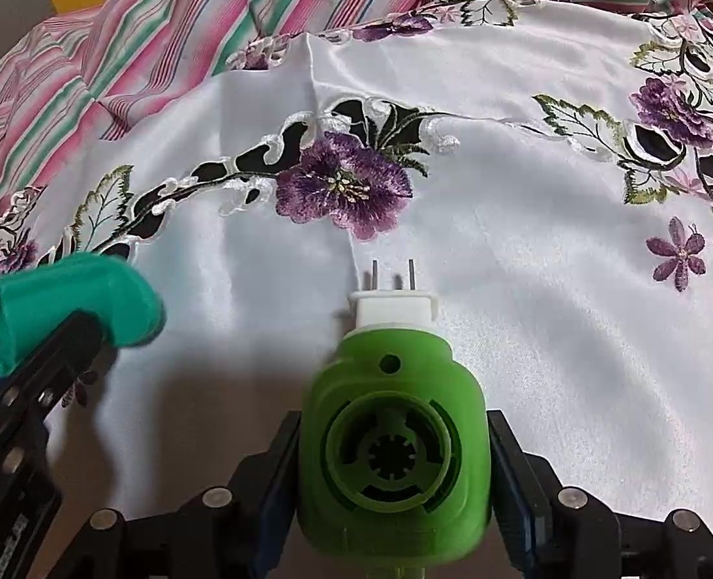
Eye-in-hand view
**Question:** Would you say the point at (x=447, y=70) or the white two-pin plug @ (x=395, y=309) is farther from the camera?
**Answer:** My answer is the point at (x=447, y=70).

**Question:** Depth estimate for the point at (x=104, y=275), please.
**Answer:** Estimated at 12.7 cm.

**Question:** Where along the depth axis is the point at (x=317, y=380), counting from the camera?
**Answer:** Looks like 10.3 cm.

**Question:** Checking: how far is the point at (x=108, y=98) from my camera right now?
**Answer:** Looks like 35.5 cm.

